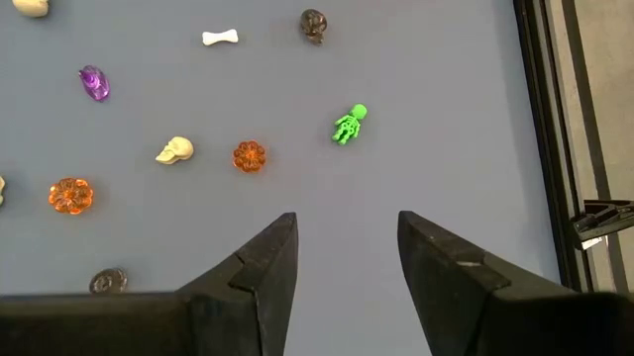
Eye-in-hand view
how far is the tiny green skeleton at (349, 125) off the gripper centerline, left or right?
right 0.6 inches
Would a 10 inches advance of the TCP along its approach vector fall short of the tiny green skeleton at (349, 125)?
no
